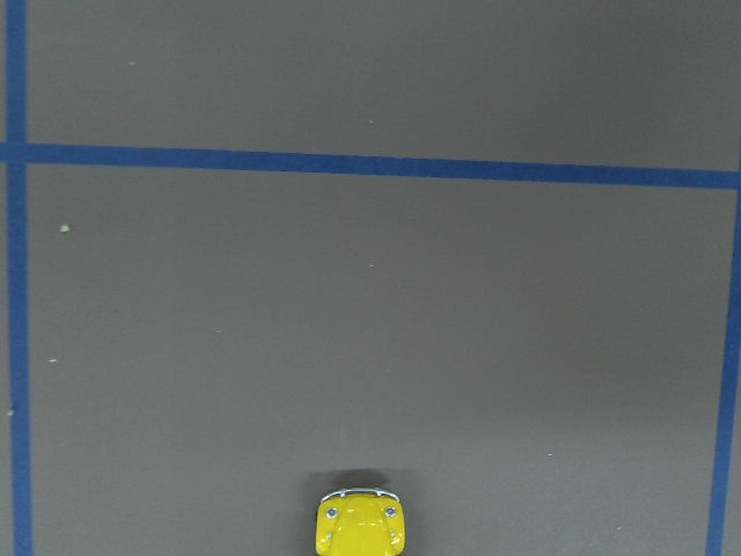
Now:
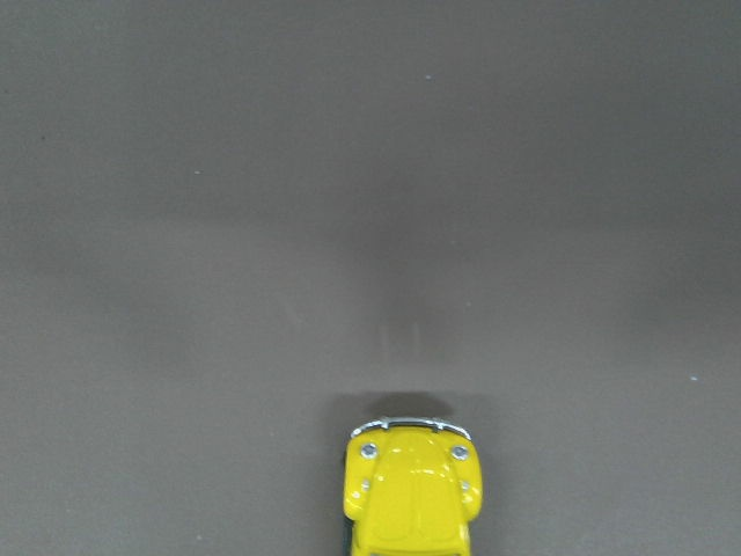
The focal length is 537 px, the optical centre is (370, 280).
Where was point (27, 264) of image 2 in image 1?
[36, 357]
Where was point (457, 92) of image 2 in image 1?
[378, 212]
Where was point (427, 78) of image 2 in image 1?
[354, 202]
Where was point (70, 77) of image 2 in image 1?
[66, 208]
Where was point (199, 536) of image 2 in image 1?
out of view
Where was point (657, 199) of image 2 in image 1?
[536, 291]
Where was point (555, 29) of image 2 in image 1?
[454, 162]
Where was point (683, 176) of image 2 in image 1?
[556, 272]
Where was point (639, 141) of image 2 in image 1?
[521, 247]
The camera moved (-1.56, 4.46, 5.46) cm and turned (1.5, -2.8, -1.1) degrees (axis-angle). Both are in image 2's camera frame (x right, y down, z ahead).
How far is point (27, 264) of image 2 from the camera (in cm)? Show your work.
Match in image 1: (36, 357)
Lens distortion: small
Without the rotation = (36, 357) rotated by (-1.5, 2.8, 1.1) degrees = (69, 363)
Shift in y = 363 - 264 = 99 px
Pixels from centre = 363 - 280 = 83 px
Depth = (focal length * move down - pixels from centre * move ahead) / shift = (537 * 4.46 - 83 * 5.46) / 99 = (2395.02 - 453.18) / 99 = 1941.84 / 99 = 19.6 cm
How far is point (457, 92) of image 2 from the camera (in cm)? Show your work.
Match in image 1: (378, 212)
Lens distortion: small
Without the rotation = (378, 212) rotated by (-1.5, 2.8, 1.1) degrees = (405, 227)
Shift in y = 227 - 92 = 135 px
Pixels from centre = 227 - 280 = -53 px
Depth = (focal length * move down - pixels from centre * move ahead) / shift = (537 * 4.46 - (-53) * 5.46) / 135 = (2395.02 - (-289.38)) / 135 = 2684.4 / 135 = 19.9 cm
